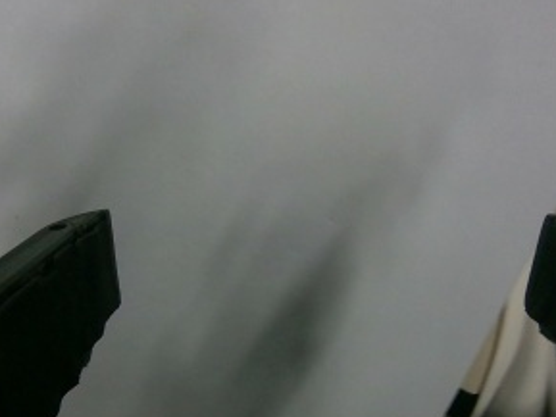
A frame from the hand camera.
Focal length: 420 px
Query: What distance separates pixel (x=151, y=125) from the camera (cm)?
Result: Roughly 14.3 cm.
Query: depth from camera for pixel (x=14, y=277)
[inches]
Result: Looks like 2.5 in.
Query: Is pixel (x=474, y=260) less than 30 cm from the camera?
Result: Yes.
